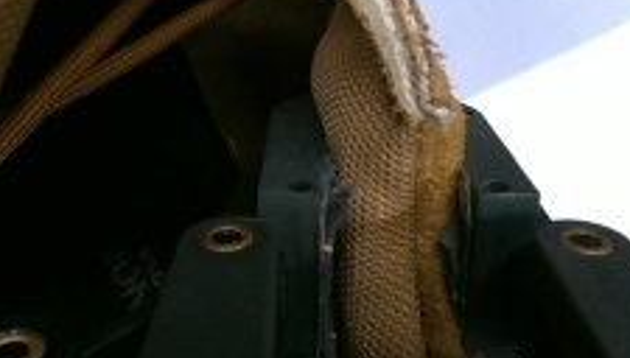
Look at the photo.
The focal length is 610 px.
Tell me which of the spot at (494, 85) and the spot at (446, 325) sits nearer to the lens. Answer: The spot at (446, 325), it seems.
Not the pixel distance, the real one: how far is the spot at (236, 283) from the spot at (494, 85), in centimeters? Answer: 20.3 cm or so.
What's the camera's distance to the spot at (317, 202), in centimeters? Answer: Estimated at 8.0 cm.
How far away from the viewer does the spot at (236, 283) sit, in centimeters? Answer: I'd say 6.7 cm.
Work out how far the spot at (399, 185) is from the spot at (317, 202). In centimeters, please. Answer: About 1.2 cm apart.
